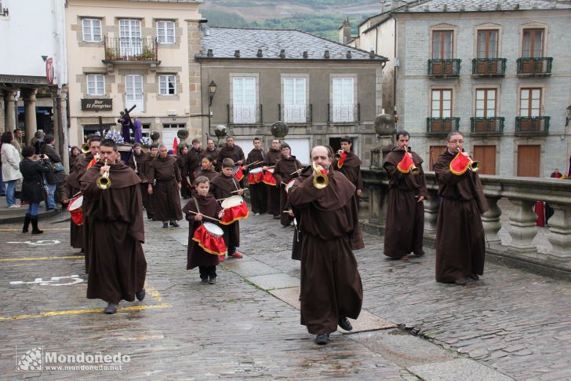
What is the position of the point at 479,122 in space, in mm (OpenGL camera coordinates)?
(11189, 3888, -36469)

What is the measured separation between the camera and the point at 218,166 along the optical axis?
58.0 feet

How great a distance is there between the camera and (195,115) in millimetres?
33375

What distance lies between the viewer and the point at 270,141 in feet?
112

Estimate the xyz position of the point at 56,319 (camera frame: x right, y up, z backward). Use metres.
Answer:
(-2.53, -1.42, -6.99)

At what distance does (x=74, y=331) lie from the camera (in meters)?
6.51

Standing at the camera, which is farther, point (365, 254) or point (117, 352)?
point (365, 254)

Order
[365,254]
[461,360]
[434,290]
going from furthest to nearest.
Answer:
[365,254] → [434,290] → [461,360]

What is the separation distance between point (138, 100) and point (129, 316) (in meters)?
27.0

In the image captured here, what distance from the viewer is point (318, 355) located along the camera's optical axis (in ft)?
18.9

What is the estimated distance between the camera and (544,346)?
5.64 m

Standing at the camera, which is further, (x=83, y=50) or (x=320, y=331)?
(x=83, y=50)

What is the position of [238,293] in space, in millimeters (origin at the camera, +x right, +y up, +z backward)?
(-614, -1351, -8320)

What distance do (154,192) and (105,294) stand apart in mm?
8107

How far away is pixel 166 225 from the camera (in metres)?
14.9

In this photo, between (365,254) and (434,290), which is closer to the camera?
(434,290)

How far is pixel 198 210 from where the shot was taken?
9070 mm

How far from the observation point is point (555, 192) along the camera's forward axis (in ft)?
25.7

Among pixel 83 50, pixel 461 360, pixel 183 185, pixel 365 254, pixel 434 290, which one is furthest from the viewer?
pixel 83 50

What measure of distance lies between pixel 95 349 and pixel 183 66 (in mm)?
28407

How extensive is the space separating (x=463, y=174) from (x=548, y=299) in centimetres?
192

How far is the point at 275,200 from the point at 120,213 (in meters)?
9.02

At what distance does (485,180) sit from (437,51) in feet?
95.1
